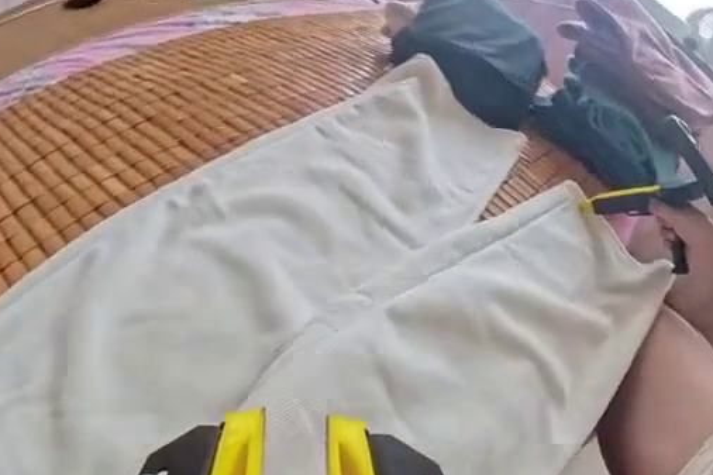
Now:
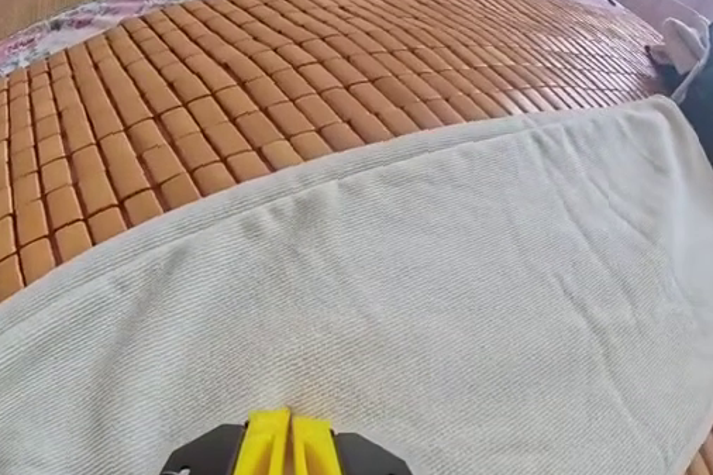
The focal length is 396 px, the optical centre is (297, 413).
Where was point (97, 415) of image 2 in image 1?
[12, 303]
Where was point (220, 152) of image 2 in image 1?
[62, 181]
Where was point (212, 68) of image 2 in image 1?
[53, 137]
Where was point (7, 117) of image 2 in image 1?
out of view
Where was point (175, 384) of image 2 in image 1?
[49, 280]
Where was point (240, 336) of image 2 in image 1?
[78, 253]
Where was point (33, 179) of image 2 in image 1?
out of view
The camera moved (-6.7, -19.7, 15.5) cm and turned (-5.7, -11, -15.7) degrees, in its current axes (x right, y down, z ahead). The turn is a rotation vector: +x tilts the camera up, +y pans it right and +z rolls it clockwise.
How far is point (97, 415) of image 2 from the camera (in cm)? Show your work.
Match in image 1: (12, 303)
Lens distortion: too large to triangulate
Depth ≈ 18.1 cm
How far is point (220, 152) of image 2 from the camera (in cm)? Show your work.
Match in image 1: (62, 181)
Lens distortion: too large to triangulate
Depth ≈ 22.9 cm
